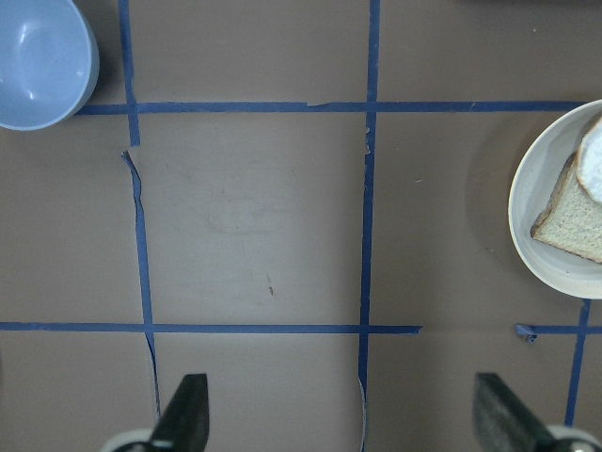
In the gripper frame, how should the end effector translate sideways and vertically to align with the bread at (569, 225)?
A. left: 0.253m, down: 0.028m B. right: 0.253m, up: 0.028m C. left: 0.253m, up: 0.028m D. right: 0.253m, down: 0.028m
B
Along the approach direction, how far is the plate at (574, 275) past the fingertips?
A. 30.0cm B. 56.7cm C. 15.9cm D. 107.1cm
A
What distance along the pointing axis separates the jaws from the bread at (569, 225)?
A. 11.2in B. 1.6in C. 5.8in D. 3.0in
A
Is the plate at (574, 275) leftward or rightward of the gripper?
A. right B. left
A
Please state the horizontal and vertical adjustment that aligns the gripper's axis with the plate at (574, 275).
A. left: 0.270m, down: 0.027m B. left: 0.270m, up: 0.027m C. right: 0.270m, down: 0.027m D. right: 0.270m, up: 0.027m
C
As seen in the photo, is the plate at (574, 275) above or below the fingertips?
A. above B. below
A
